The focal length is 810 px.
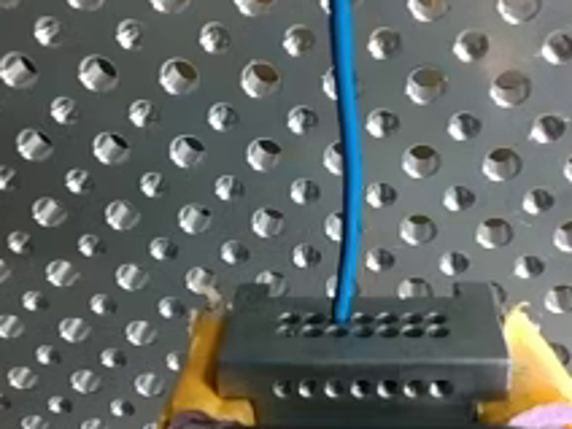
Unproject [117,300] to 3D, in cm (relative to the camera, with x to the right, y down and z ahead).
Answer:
(-4.9, 2.5, 24.1)

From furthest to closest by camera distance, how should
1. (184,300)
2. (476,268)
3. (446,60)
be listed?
(184,300), (476,268), (446,60)

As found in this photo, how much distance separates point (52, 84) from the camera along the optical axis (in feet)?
0.686

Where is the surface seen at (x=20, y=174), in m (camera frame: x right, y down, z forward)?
(-0.071, -0.011, 0.224)

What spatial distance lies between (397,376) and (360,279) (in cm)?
11.3

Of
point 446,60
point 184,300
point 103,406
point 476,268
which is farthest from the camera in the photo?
point 103,406

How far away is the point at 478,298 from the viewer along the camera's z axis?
0.121m

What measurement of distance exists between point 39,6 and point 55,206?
5.7cm

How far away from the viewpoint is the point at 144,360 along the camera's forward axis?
25.1 cm

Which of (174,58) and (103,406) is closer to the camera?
(174,58)

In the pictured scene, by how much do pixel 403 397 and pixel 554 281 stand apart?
117 millimetres

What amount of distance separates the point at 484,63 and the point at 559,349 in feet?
0.300

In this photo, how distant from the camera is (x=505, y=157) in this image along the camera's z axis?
20.4 centimetres

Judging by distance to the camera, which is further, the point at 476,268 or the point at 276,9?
the point at 476,268

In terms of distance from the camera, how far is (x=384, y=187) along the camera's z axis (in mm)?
212

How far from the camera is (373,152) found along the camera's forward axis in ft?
0.671

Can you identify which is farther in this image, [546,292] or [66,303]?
[66,303]

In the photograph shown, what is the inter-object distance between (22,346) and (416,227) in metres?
0.127

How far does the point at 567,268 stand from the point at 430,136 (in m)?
0.054

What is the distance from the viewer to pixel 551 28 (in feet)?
0.598

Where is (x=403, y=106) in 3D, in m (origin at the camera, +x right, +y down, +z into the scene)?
(0.029, -0.026, 0.197)

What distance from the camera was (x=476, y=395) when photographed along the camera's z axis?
4.37 inches

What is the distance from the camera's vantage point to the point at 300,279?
0.746 ft
